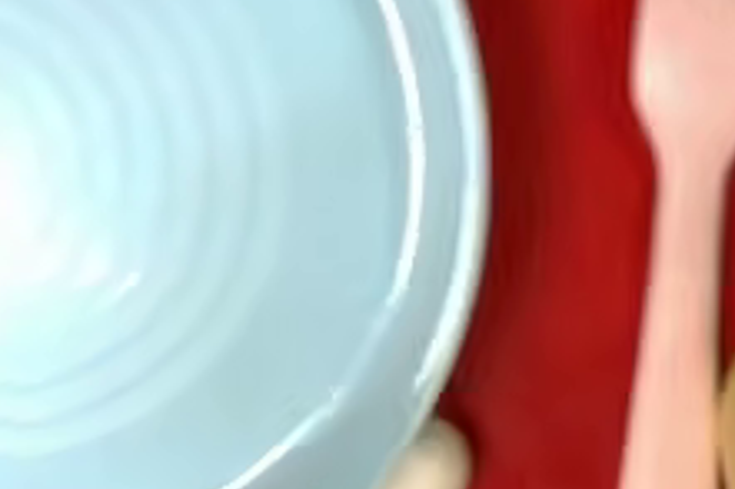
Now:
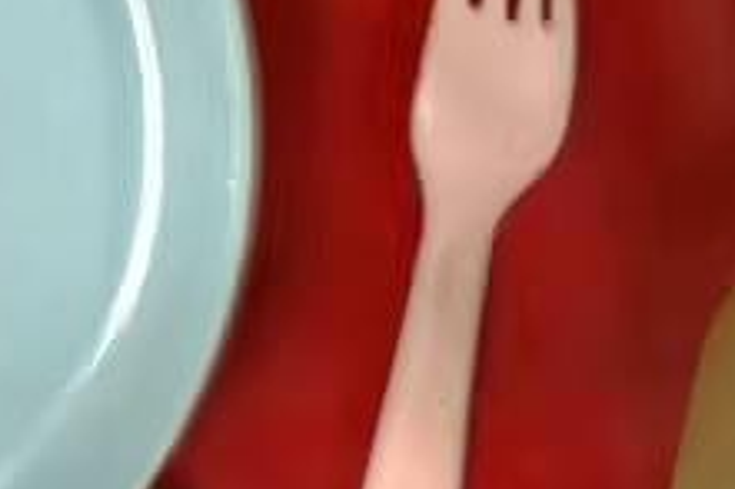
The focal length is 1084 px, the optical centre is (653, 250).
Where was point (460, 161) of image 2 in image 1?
[684, 113]
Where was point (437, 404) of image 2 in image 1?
[688, 336]
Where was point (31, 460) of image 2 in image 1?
[359, 386]
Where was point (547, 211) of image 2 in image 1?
out of view
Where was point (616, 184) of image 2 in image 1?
out of view
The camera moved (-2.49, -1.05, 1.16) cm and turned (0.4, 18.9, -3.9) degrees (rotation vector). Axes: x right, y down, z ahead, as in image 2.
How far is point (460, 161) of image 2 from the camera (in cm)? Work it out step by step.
Match in image 1: (684, 113)
Lens distortion: small
With the camera's turn undone = (684, 113) rotated by (-0.4, -18.9, 3.9) degrees = (326, 105)
Parallax in x = 326 − 460 = -134 px
Pixels from centre = 326 − 653 = -327 px
Depth = (focal length × move right − pixels from centre × move ahead) ÷ parallax = (1084 × (-2.49) − (-327) × 1.16) ÷ (-134) = (-2699.16 − (-379.32)) ÷ (-134) = -2319.84 ÷ (-134) = 17.3 cm
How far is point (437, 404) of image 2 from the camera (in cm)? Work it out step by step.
Match in image 1: (688, 336)
Lens distortion: small
With the camera's turn undone = (688, 336) rotated by (-0.4, -18.9, 3.9) degrees = (314, 337)
Parallax in x = 314 − 437 = -123 px
Pixels from centre = 314 − 653 = -339 px
Depth = (focal length × move right − pixels from centre × move ahead) ÷ parallax = (1084 × (-2.49) − (-339) × 1.16) ÷ (-123) = (-2699.16 − (-393.24)) ÷ (-123) = -2305.92 ÷ (-123) = 18.7 cm
